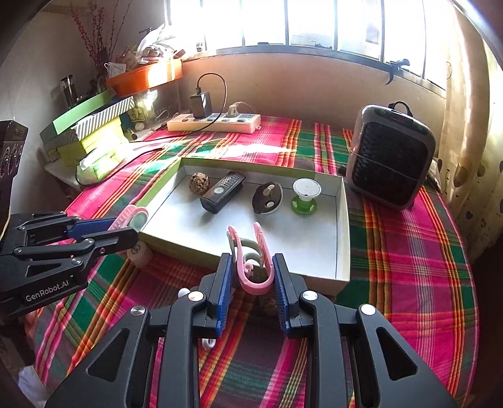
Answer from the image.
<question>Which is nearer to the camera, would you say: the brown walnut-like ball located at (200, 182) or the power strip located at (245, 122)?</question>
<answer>It's the brown walnut-like ball.</answer>
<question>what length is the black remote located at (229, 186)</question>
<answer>It's 0.066 m long.</answer>
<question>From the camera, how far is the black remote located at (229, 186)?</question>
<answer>Around 0.244 m.</answer>
